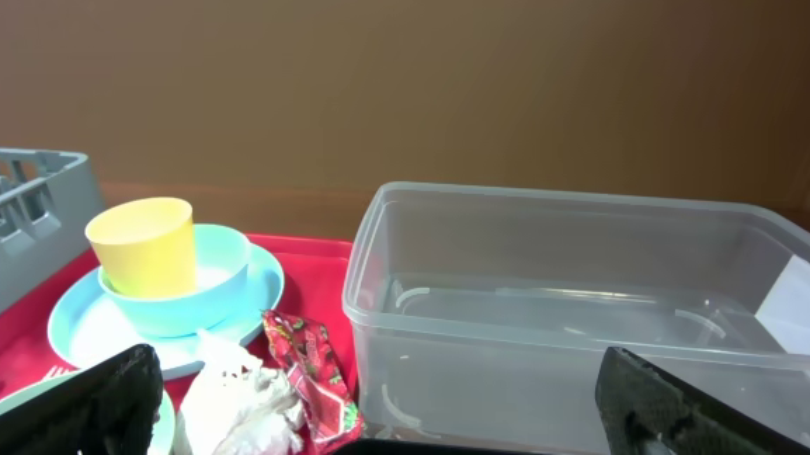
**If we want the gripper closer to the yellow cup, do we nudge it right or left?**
left

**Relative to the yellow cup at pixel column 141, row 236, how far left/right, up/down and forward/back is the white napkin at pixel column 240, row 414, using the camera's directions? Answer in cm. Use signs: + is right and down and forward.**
(9.4, 10.0, -6.6)

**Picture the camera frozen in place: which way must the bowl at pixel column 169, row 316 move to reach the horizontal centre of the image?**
right

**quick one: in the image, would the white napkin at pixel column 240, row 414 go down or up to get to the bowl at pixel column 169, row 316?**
up

